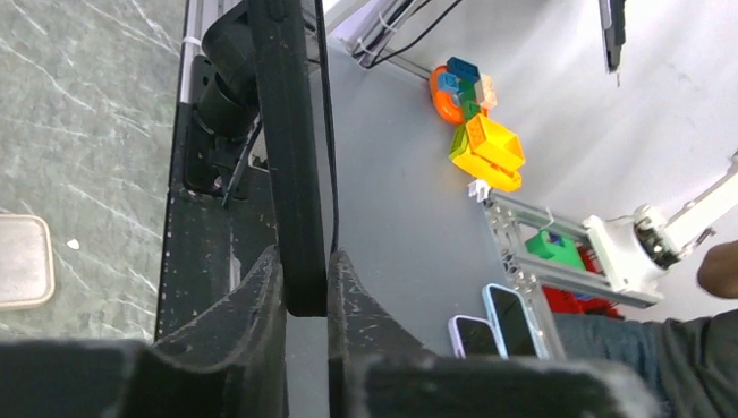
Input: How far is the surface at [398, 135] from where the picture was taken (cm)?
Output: Around 78cm.
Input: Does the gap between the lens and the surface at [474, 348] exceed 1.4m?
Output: No.
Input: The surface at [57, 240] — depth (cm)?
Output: Around 38cm.
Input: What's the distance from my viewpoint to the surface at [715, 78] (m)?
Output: Around 1.40m.
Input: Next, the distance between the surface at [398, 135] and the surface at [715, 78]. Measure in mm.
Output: Around 1128mm.
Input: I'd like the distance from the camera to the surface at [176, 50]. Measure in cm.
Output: Around 58cm.
